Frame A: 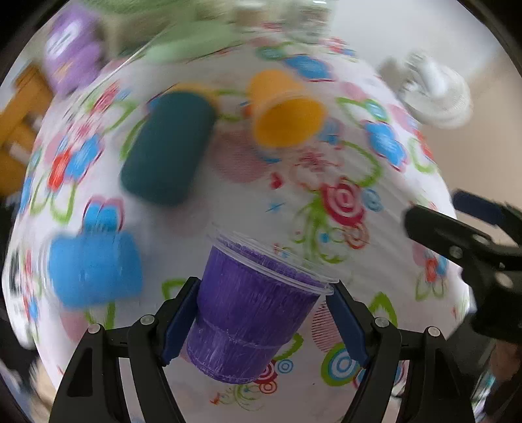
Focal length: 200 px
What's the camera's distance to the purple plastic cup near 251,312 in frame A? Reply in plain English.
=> The distance between the camera and the purple plastic cup near 251,312 in frame A comes out to 3.2 inches.
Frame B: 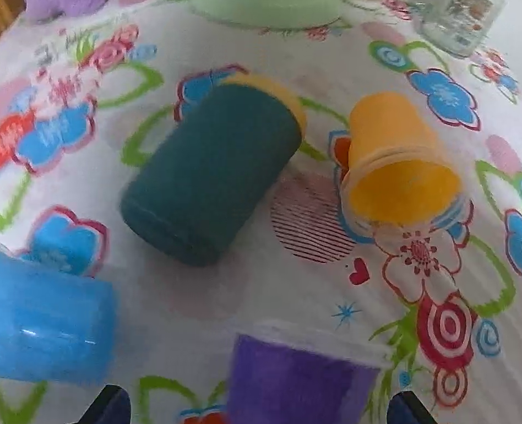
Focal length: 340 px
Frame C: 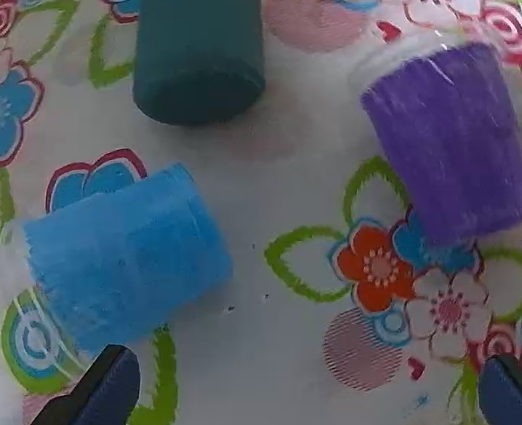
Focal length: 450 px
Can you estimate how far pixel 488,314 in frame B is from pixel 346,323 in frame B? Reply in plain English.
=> Going straight from pixel 346,323 in frame B to pixel 488,314 in frame B covers 4.5 inches.
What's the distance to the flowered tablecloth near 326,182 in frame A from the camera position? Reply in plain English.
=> The depth of the flowered tablecloth near 326,182 in frame A is 7.7 inches.
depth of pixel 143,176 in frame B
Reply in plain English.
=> The camera is separated from pixel 143,176 in frame B by 6.5 inches.
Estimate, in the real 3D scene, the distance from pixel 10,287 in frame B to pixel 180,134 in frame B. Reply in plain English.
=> The real-world distance between pixel 10,287 in frame B and pixel 180,134 in frame B is approximately 4.5 inches.
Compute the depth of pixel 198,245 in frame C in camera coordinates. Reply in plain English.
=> Along the camera's viewing axis, pixel 198,245 in frame C is 6.6 inches out.
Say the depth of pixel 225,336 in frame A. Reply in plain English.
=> The scene depth at pixel 225,336 in frame A is 3.3 inches.
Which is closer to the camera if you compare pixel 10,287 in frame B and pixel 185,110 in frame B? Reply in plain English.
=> Looking at pixel 10,287 in frame B and pixel 185,110 in frame B, the camera sits closer to pixel 10,287 in frame B.
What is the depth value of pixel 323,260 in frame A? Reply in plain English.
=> Pixel 323,260 in frame A sits 7.0 inches from the camera.
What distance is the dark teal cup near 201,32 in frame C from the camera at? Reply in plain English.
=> The z-distance from the camera to the dark teal cup near 201,32 in frame C is 7.5 inches.
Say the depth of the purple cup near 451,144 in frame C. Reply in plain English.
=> The z-distance from the camera to the purple cup near 451,144 in frame C is 6.0 inches.
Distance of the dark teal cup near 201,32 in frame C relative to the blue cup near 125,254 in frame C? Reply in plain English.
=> The direct distance between the blue cup near 125,254 in frame C and the dark teal cup near 201,32 in frame C works out to 4.1 inches.
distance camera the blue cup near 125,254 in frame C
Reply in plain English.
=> The distance between the lens and the blue cup near 125,254 in frame C is 6.2 inches.
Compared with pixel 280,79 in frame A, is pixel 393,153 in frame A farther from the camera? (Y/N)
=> Y
